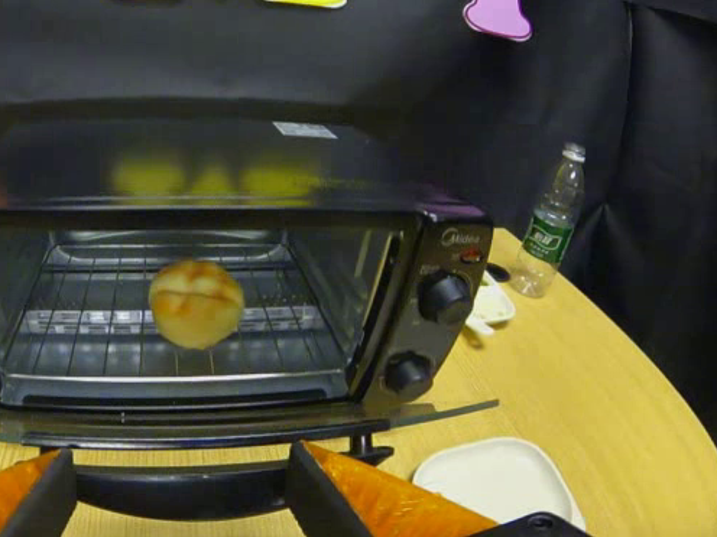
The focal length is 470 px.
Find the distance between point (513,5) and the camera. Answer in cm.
Roughly 62.2 cm

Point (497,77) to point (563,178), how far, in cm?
Roughly 30.2 cm

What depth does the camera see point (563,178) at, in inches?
Roughly 19.0 in

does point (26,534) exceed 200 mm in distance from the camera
No

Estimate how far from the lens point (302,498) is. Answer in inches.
Roughly 5.0 in

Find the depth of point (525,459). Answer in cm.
Roughly 32.2 cm

